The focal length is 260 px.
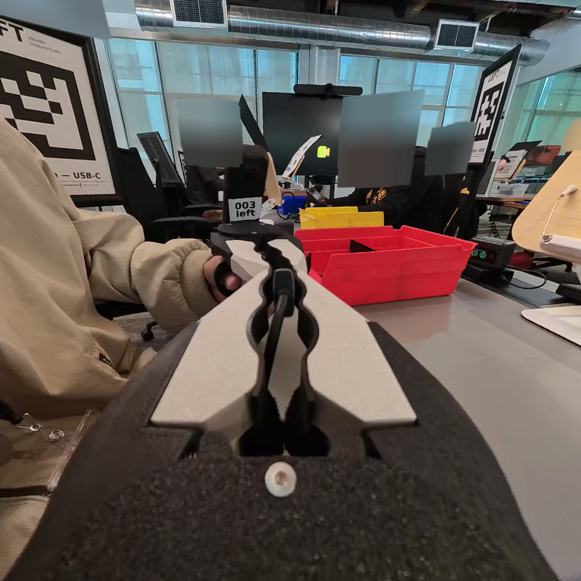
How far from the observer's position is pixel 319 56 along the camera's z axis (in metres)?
4.331

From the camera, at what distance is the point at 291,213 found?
164.7 cm

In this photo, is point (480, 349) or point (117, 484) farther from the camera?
point (480, 349)

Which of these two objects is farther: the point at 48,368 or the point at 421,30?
the point at 421,30

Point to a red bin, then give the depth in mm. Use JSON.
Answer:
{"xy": [389, 267], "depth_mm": 448}

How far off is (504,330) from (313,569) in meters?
0.488

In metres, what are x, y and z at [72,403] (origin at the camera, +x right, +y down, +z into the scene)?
(-0.212, 0.111, 0.249)

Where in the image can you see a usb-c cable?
(276,327)

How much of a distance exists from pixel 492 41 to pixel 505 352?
20.774 ft

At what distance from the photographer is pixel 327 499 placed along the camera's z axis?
1.80 inches

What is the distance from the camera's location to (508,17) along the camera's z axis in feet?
14.268

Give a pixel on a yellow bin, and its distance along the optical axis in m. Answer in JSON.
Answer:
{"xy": [341, 218], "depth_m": 1.003}

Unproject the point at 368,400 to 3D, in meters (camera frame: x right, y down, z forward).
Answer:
(0.020, 0.029, 0.068)

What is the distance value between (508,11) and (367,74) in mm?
1979

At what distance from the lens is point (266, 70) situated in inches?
176.58

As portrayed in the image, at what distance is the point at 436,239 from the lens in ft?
1.840

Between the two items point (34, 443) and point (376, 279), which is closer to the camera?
point (34, 443)

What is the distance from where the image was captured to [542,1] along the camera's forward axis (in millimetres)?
3245

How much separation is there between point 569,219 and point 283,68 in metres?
5.528

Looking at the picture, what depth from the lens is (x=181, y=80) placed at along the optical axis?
4.360m
